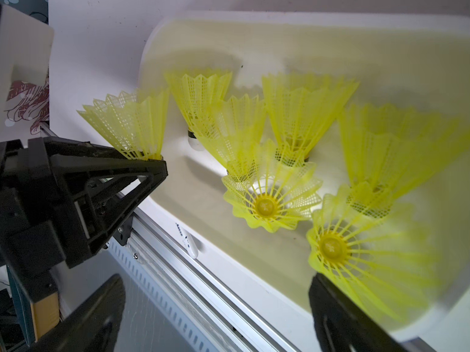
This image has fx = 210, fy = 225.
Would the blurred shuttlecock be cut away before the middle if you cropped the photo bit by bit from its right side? yes
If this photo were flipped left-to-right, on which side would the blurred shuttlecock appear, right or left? left
